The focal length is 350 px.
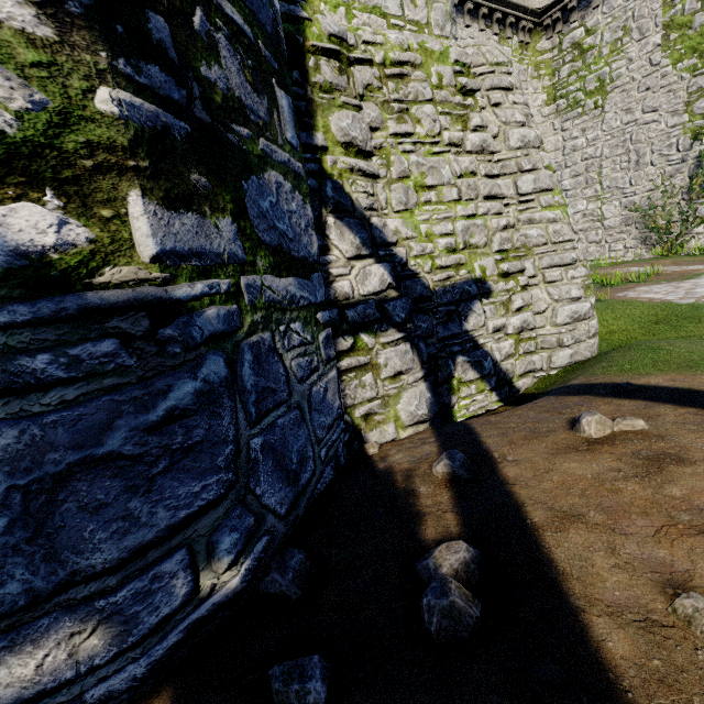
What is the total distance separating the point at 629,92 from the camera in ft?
53.7

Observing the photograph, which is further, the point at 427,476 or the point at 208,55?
the point at 427,476

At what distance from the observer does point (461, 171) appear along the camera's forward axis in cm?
558

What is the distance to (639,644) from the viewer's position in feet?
4.70

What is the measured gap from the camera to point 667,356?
4715mm

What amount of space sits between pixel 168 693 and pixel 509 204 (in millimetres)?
6945

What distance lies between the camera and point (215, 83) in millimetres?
2207

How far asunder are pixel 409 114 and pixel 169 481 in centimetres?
579

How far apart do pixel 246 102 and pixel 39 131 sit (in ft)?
5.40

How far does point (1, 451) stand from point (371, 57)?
601cm

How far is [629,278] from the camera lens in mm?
11680

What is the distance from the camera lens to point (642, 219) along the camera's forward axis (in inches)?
671

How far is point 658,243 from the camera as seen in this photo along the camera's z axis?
54.3 ft

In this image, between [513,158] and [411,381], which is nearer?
[411,381]

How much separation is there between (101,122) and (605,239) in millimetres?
22911

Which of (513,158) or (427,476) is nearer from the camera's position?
(427,476)

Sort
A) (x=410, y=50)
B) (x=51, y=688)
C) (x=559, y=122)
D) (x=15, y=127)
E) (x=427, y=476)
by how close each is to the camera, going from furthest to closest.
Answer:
1. (x=559, y=122)
2. (x=410, y=50)
3. (x=427, y=476)
4. (x=51, y=688)
5. (x=15, y=127)

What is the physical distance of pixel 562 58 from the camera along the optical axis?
1834cm

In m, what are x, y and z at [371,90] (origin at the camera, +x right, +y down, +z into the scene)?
(0.28, -3.74, 5.04)

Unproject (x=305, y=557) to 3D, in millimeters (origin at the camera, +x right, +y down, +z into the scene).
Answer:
(-294, 1292, 2217)

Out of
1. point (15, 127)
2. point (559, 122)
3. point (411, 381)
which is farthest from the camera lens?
point (559, 122)

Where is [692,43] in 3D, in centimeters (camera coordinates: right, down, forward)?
(1388, -1258, 1435)

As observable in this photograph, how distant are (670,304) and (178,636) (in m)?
10.5
